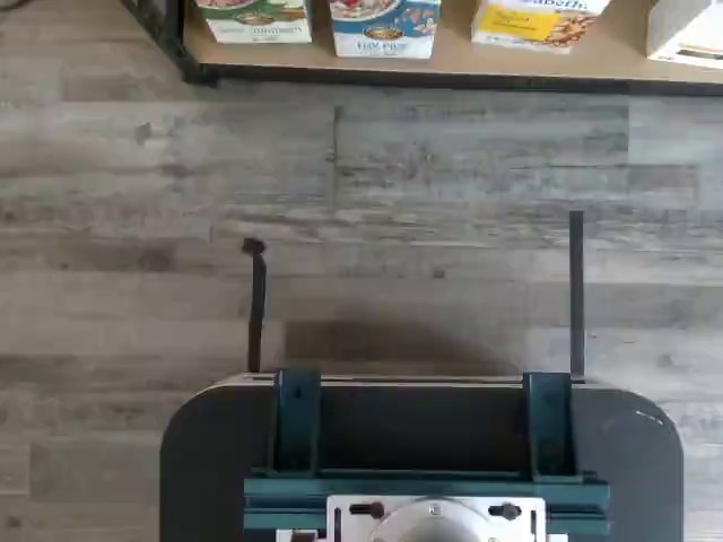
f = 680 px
Which of the surface at <329, 482> and the surface at <133, 226> is the camera farther from?
=> The surface at <133, 226>.
what is distance between the surface at <240, 287> and the surface at <133, 226>
Measure in centimeters.
=> Around 17.8 cm.
What is the distance between the camera and the surface at <240, 287>? Measure in centimeters.
=> Around 99.2 cm.
Is the separation between the surface at <144, 426> and the camera under 52 cm? Write 1 for yes and 0 for no.
=> 0
